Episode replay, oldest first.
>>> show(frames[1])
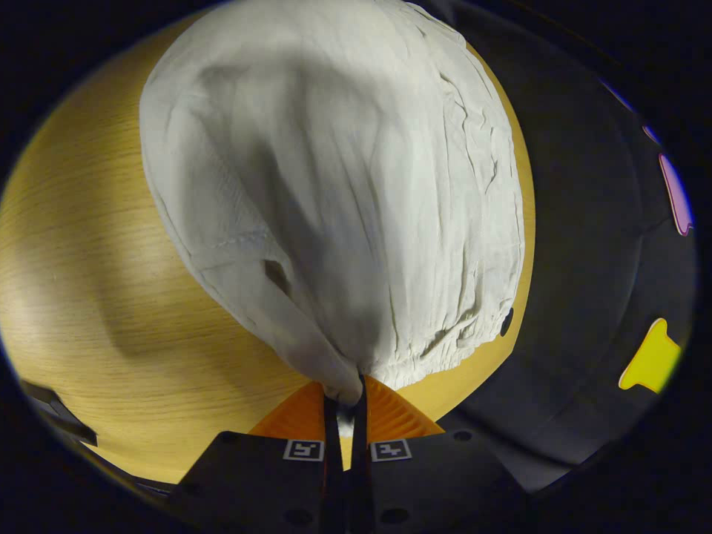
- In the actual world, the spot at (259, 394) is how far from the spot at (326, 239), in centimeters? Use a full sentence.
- A string stretched from the spot at (259, 394) to the spot at (326, 239) would measure 10.0 centimetres.
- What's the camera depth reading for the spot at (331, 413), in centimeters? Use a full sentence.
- The spot at (331, 413) sits 8.3 centimetres from the camera.
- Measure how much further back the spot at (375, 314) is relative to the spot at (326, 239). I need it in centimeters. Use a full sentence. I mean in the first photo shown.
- From the viewpoint, the spot at (375, 314) is farther than the spot at (326, 239) by approximately 2.2 centimetres.
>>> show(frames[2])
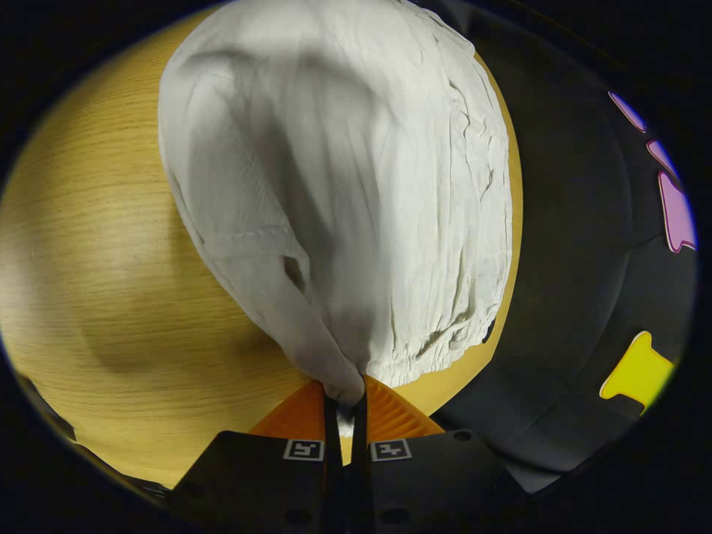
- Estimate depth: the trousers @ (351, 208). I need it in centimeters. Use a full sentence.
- The z-distance from the camera to the trousers @ (351, 208) is 11.2 centimetres.
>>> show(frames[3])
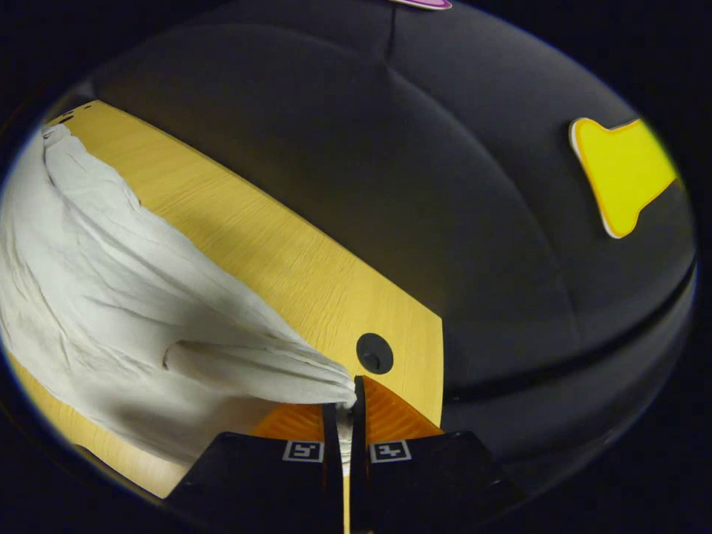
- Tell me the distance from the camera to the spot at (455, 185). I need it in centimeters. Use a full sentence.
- Relative to the camera, the spot at (455, 185) sits at a depth of 20.9 centimetres.
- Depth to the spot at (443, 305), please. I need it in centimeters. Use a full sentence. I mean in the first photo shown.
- The camera sees the spot at (443, 305) at a depth of 16.5 centimetres.
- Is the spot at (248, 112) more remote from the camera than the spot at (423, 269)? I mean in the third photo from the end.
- Nope.
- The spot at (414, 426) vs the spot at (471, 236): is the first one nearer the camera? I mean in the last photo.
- Yep.
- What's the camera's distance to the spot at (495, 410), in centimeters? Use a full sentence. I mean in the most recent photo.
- The camera sees the spot at (495, 410) at a depth of 32.2 centimetres.
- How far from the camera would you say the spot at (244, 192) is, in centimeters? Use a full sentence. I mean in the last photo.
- The z-distance from the camera to the spot at (244, 192) is 26.9 centimetres.
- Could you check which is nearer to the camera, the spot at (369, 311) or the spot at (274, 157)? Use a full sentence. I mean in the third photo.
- Of the spot at (274, 157) and the spot at (369, 311), the one nearer the lens is the spot at (274, 157).
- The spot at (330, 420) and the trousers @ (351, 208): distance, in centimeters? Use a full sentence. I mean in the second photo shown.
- A string stretched from the spot at (330, 420) to the trousers @ (351, 208) would measure 10.8 centimetres.
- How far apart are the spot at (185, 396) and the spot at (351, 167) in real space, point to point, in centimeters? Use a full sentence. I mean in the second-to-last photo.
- The distance separating the spot at (185, 396) and the spot at (351, 167) is roughly 15.4 centimetres.
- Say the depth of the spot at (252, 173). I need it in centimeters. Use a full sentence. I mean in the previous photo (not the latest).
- Relative to the camera, the spot at (252, 173) sits at a depth of 7.9 centimetres.
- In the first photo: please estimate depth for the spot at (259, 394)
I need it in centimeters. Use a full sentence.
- The estimated depth of the spot at (259, 394) from the camera is 10.3 centimetres.
